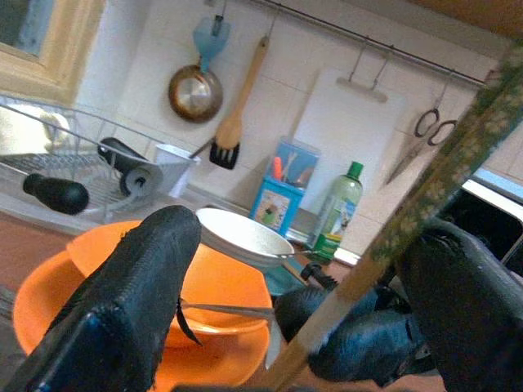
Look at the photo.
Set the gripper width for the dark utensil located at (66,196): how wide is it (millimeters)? 39 mm
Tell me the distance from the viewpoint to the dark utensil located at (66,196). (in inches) 16.1 in
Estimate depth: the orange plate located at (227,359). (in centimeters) 29.6 cm
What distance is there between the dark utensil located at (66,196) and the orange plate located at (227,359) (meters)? 0.286 m
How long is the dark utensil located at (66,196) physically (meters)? 0.081 m
